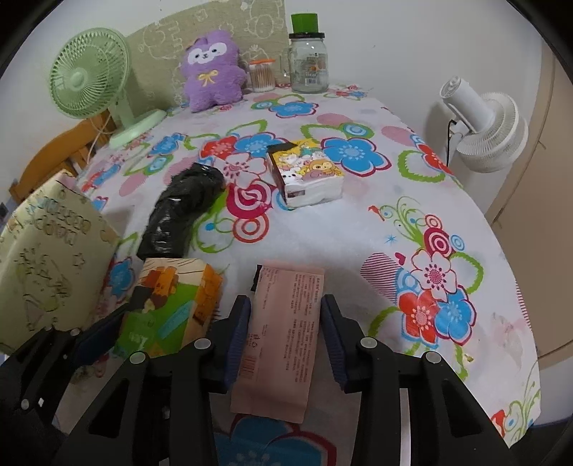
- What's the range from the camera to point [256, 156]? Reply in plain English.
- 0.233 m, roughly.
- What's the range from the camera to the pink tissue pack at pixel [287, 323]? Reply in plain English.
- 0.113 m, roughly.
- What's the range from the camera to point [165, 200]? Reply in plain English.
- 0.158 m, roughly.
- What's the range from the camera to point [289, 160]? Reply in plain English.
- 0.181 m, roughly.
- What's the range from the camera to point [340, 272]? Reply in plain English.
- 0.141 m, roughly.
